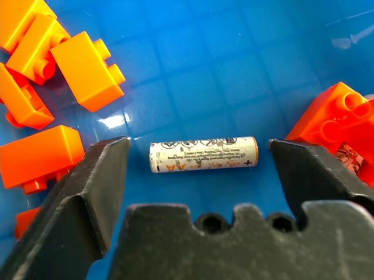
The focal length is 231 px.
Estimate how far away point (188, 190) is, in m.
0.110
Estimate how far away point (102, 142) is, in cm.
8.9
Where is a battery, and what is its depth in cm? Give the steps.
Pixel: (203, 154)
Endpoints: (149, 158), (258, 151)
Span in the image = √((258 − 149)² + (158 − 151)²) = 109 px
True span ≈ 4.9 cm
Depth = focal length × true span / span in the image = 231 × 4.9 / 109 = 10.4 cm
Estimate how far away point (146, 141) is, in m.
0.114
